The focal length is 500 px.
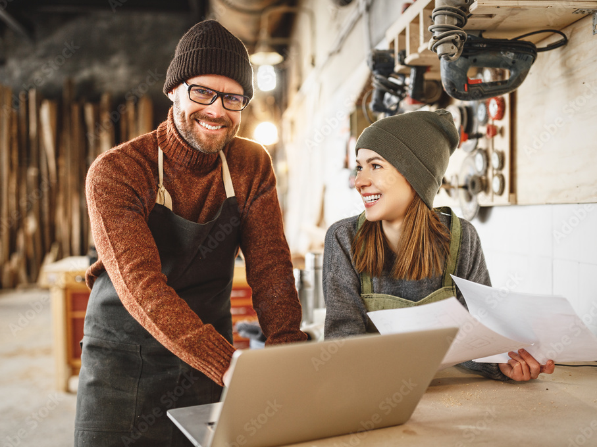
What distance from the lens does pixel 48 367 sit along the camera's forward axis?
415 centimetres

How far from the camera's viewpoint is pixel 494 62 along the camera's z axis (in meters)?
1.69

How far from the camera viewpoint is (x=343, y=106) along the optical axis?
4.30m

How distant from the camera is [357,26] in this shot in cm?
404

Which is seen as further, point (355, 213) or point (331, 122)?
point (331, 122)

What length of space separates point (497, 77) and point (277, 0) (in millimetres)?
4247

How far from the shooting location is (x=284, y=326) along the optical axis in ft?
4.60

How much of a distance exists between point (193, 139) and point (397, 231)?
26.1 inches

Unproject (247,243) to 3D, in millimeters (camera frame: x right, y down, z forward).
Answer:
(-158, 63, 1566)

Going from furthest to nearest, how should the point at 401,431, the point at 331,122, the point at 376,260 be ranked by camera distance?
the point at 331,122
the point at 376,260
the point at 401,431

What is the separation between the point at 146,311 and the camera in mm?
1161

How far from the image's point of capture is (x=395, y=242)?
1532 mm

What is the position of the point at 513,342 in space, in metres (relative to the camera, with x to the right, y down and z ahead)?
(0.48, 0.27, 1.13)

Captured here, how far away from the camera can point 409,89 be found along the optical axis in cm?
226

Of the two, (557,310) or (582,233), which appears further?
(582,233)

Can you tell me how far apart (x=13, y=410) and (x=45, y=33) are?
677cm

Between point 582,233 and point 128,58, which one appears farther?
point 128,58

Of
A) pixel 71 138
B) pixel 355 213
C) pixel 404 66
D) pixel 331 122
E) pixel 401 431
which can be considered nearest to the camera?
pixel 401 431

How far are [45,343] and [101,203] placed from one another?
4199 millimetres

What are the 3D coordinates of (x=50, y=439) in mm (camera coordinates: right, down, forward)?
(-1458, 1271, 2956)

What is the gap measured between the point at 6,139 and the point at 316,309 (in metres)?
6.56

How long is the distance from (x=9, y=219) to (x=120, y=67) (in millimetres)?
2933

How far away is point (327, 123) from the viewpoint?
16.6ft
